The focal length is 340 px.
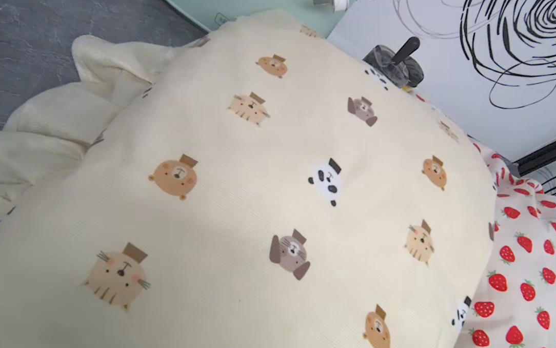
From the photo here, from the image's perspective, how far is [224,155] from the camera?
0.706 feet

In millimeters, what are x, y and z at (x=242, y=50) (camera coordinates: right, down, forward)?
(-29, -90, 279)

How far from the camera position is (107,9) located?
1.298 feet

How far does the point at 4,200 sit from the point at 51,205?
9.7cm

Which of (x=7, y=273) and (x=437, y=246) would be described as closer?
(x=7, y=273)

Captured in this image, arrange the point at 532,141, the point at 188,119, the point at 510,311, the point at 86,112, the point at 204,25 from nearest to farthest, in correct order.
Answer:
the point at 188,119 → the point at 86,112 → the point at 510,311 → the point at 204,25 → the point at 532,141

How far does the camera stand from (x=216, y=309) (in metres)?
0.175

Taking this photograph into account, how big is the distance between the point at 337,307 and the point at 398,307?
4.8 centimetres

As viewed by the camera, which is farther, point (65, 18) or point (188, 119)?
point (65, 18)

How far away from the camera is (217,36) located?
29.5cm

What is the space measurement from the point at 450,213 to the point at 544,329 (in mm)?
168

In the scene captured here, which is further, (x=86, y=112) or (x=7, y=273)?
(x=86, y=112)

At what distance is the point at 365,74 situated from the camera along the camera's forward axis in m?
0.311

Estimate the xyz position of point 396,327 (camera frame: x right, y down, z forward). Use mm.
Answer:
(73, 90, 209)

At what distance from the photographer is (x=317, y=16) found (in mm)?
406

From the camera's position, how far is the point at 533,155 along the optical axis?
0.871 m

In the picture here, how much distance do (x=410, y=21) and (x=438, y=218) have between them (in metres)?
0.476

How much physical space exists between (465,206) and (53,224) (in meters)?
0.296

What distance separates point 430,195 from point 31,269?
26.5 centimetres

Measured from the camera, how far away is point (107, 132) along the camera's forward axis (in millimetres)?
224

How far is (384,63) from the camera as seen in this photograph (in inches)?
18.25

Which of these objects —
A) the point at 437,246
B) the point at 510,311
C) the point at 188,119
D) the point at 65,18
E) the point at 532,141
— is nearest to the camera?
the point at 188,119

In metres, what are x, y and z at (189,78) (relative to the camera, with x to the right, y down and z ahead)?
(-0.063, -0.062, 0.248)
